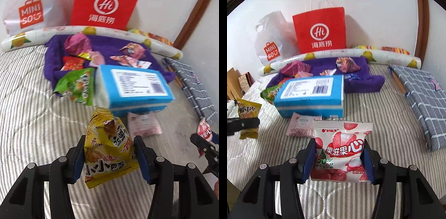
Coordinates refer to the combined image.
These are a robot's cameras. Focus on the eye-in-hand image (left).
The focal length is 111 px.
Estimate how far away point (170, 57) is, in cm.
49.9
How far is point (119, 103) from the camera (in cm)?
17.0
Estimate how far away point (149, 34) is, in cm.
51.7
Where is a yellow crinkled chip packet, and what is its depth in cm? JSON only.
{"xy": [108, 146], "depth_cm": 8.7}
